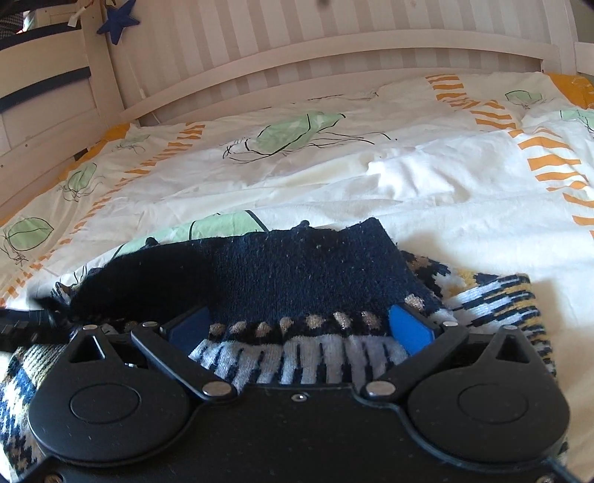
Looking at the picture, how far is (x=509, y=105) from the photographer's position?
406 mm

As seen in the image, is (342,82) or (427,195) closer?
(427,195)

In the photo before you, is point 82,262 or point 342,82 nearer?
point 82,262

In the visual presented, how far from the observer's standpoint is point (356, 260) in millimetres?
154

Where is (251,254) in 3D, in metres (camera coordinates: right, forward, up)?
(-0.029, 0.162, -0.006)

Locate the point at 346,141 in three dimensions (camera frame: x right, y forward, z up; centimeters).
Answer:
(7.3, 40.9, 16.1)

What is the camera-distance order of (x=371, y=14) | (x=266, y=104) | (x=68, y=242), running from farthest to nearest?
(x=266, y=104), (x=371, y=14), (x=68, y=242)

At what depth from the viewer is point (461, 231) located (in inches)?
6.86

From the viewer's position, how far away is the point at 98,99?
82.8 cm

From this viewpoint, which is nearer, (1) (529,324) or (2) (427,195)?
(1) (529,324)

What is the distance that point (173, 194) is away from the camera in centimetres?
39.6

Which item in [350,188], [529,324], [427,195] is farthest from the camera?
[350,188]

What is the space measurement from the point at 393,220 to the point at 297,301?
0.339 ft

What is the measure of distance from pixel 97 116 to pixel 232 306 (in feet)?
4.01

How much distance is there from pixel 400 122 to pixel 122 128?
1017 mm

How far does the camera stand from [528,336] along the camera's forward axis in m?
0.09

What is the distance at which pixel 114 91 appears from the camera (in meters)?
0.89

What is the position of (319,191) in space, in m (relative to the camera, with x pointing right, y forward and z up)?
(0.019, 0.277, 0.054)

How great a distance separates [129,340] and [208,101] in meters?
1.04

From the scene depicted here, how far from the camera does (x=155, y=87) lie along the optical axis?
88.5cm

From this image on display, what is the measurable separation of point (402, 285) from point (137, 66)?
4.228 feet

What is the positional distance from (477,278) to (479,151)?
202mm

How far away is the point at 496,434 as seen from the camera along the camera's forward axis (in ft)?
0.11
